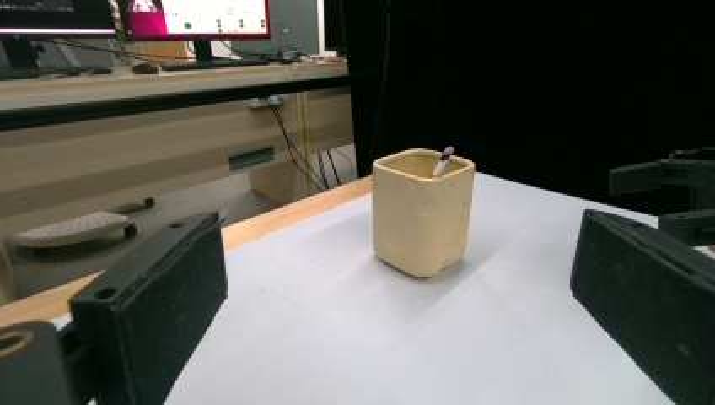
### Would a 20 centimeters gap between the fingers be too small for the cup at [420, 211]?
nope

### Going from the cup at [420, 211] to the thin dark-tipped handle at [442, 159], what are the camera-frame left/right, up/down and forward/back distances?
1.5 centimeters right, 4.5 centimeters up, 2.0 centimeters back

